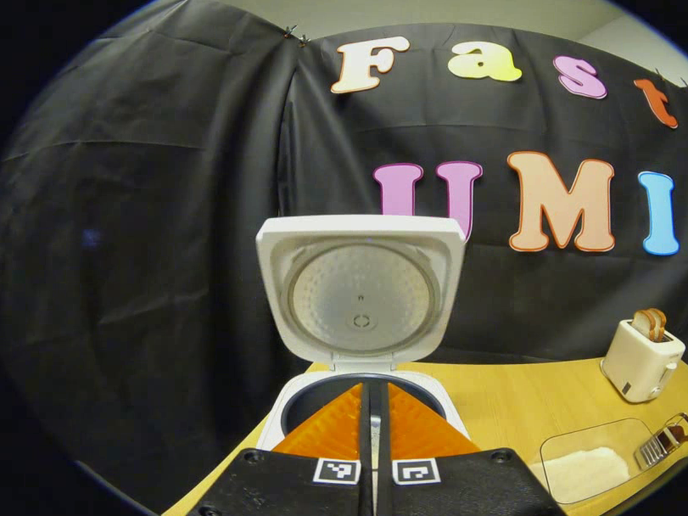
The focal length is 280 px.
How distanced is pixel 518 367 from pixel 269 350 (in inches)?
27.14

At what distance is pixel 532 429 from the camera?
0.301m

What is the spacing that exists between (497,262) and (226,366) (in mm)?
766

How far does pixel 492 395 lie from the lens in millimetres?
437

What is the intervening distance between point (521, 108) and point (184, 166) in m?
0.846

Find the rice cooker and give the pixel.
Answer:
(361,286)

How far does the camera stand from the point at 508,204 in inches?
22.73

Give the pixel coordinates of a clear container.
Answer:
(585, 462)

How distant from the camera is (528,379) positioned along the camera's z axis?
46.0cm

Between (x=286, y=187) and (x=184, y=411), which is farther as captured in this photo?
(x=286, y=187)

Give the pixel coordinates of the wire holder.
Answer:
(657, 445)

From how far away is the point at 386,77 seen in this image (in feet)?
2.208

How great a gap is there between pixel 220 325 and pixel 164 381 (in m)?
0.225

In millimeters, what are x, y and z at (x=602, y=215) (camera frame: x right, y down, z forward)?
(661, -140, 454)

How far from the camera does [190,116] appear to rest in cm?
46.7

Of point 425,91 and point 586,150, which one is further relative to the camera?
point 425,91

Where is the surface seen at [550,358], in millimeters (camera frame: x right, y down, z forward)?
(602, 338, 579)

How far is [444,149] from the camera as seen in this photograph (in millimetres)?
635

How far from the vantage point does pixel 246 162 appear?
665mm

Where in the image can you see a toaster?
(641, 356)
